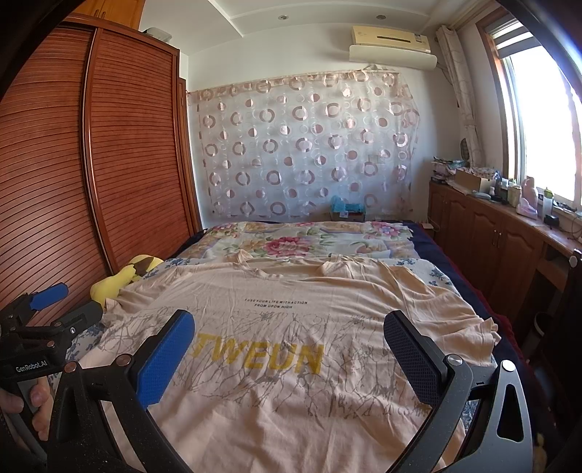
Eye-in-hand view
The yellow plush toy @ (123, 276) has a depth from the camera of 0.541m.
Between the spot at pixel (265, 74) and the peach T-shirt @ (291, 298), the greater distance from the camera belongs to the spot at pixel (265, 74).
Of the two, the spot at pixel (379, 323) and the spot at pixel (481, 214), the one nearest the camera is the spot at pixel (379, 323).
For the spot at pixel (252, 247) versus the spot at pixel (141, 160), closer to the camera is the spot at pixel (141, 160).
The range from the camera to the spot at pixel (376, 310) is 0.306m.
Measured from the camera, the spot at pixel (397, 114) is 1.621m away.
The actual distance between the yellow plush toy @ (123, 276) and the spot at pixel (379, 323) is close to 0.675m.
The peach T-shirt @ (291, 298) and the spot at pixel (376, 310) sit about 0.137m from each other.
